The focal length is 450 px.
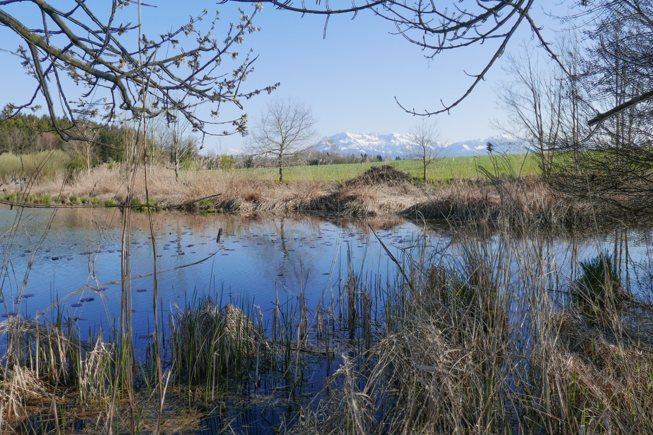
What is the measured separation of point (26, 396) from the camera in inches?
110

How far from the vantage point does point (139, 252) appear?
25.9ft

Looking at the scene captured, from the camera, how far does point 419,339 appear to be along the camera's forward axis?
7.81ft

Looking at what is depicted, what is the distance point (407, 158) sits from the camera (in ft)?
70.6

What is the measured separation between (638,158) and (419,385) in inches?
142

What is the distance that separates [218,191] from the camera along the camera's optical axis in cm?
1445

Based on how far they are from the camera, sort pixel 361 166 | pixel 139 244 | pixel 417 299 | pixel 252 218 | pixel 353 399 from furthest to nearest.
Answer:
1. pixel 361 166
2. pixel 252 218
3. pixel 139 244
4. pixel 417 299
5. pixel 353 399

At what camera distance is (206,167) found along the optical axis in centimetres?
1739

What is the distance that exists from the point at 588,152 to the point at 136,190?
14.5 meters

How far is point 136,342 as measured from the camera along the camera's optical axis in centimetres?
383

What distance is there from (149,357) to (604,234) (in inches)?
226

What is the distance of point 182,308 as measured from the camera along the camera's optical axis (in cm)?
451

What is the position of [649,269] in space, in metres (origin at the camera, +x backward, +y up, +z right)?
(-5.59, -0.65, 4.01)

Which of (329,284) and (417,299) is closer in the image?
(417,299)

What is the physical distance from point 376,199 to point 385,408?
451 inches

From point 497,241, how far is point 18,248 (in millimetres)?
7991

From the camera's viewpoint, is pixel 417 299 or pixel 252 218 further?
pixel 252 218

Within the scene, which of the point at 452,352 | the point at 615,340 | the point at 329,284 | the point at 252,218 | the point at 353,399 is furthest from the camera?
the point at 252,218

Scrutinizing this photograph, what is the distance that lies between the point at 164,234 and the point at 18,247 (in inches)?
110

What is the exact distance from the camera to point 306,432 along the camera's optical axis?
2117mm

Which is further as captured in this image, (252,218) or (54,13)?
(252,218)

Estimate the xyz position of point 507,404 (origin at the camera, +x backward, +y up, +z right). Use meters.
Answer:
(-2.59, -1.08, 1.04)

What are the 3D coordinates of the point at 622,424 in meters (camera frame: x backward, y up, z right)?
(-1.77, -0.81, 1.16)
